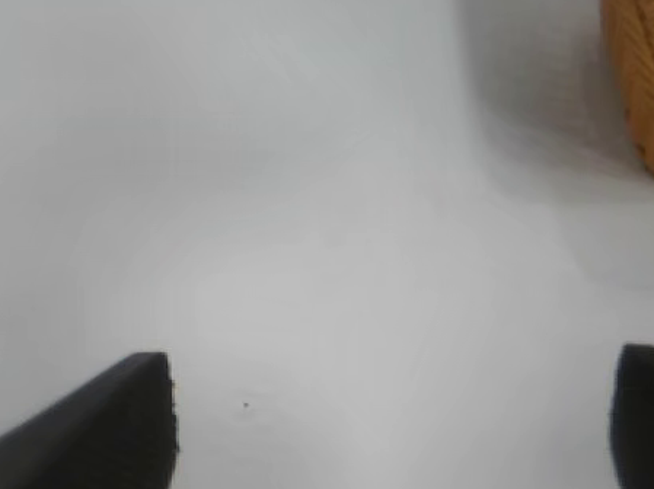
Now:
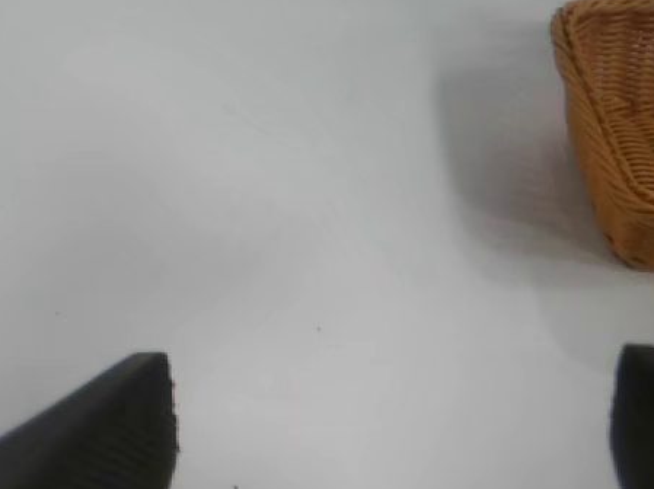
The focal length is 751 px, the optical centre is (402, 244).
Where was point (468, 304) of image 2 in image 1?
[485, 219]
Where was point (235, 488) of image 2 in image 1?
[242, 409]
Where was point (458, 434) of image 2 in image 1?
[471, 357]
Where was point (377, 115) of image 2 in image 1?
[392, 4]
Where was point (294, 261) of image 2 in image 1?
[302, 169]
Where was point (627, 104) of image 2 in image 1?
out of view
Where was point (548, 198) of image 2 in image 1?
[576, 101]
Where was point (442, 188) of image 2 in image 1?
[460, 89]
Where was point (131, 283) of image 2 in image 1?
[129, 191]
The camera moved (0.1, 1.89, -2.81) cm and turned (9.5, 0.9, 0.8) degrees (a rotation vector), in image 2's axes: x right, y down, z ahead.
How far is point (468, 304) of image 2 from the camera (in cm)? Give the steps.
In image 1: (485, 219)
Lens distortion: small
Corrected for the turn = (485, 219) rotated by (-9.5, -0.9, -0.8) degrees = (474, 343)
Shift in y = 343 - 304 = 39 px
Pixels from centre = 343 - 244 = 99 px
Depth = (focal length * move down - pixels from centre * move ahead) / shift = (751 * 1.89 - 99 * (-2.81)) / 39 = (1419.39 - (-278.19)) / 39 = 1697.58 / 39 = 43.5 cm
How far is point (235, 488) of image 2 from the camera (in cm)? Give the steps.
In image 1: (242, 409)
Lens distortion: small
Corrected for the turn = (242, 409) rotated by (-9.5, -0.9, -0.8) degrees = (224, 549)
Shift in y = 549 - 488 = 61 px
Pixels from centre = 549 - 244 = 305 px
Depth = (focal length * move down - pixels from centre * move ahead) / shift = (751 * 1.89 - 305 * (-2.81)) / 61 = (1419.39 - (-857.05)) / 61 = 2276.44 / 61 = 37.3 cm
